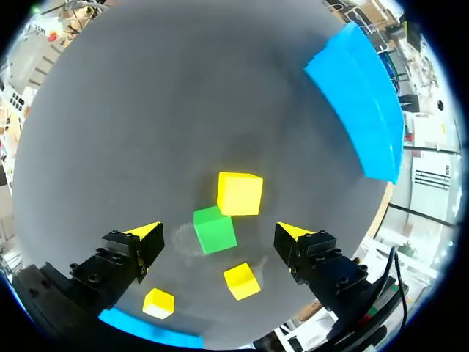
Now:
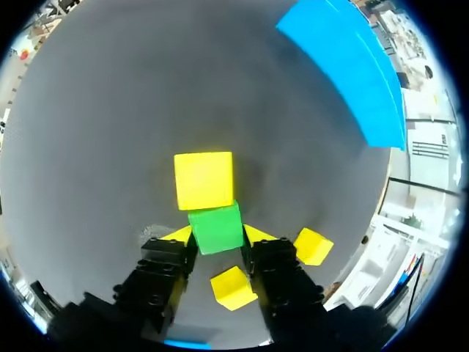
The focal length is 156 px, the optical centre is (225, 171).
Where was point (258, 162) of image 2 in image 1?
[278, 184]
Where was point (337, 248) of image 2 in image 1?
hidden
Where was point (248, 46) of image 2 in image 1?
[283, 88]
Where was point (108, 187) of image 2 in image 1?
[155, 188]
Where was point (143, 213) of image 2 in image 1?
[184, 213]
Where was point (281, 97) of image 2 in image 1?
[301, 136]
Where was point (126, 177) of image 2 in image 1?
[175, 183]
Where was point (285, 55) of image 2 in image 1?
[310, 98]
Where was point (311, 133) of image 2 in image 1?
[319, 166]
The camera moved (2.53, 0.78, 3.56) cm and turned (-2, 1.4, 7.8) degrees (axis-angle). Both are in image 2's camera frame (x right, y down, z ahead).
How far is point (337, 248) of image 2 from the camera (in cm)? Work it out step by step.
Match in image 1: hidden, so can't triangulate
Estimated depth ≈ 15.4 cm
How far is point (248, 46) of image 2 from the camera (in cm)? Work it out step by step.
Match in image 1: (283, 88)
Lens distortion: too large to triangulate
Estimated depth ≈ 9.9 cm
